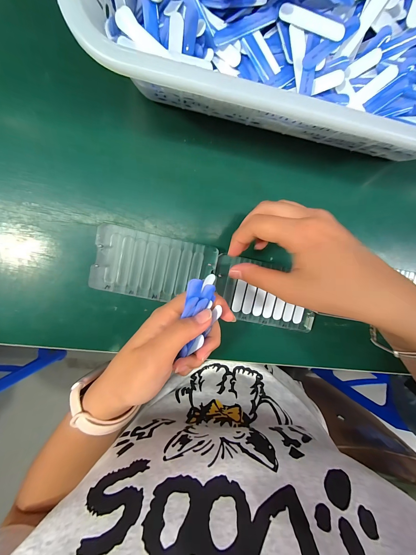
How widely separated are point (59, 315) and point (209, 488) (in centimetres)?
21.2

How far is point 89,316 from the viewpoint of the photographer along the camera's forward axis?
0.781 feet

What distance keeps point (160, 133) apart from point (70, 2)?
99 millimetres

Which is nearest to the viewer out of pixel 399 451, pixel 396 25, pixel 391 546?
pixel 391 546

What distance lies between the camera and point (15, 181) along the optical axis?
21.6cm

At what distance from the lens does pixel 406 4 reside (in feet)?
0.54

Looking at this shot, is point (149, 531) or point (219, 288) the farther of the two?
point (219, 288)

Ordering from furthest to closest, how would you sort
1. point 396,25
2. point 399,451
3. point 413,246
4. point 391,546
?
point 399,451 > point 413,246 > point 396,25 > point 391,546

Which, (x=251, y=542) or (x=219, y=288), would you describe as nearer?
(x=251, y=542)

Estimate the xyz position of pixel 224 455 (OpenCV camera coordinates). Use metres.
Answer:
(0.013, 0.137, 0.168)

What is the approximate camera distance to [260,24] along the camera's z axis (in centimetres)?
16.9

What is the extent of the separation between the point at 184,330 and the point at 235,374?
6.27 inches

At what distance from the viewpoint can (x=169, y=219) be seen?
0.23m

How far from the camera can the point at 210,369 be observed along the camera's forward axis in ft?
0.95

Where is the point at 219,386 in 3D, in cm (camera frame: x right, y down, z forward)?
(1.3, 13.2, 26.4)

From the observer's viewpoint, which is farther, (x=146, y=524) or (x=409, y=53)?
(x=409, y=53)

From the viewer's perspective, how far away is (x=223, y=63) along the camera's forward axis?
7.06 inches

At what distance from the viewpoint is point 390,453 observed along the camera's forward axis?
0.64m

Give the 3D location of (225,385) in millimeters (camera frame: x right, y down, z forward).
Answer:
(22, 132, 267)

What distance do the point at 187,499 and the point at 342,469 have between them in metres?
0.12

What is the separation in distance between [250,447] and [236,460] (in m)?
0.02

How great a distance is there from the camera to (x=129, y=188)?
0.23m

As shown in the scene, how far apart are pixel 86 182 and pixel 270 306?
0.23 meters
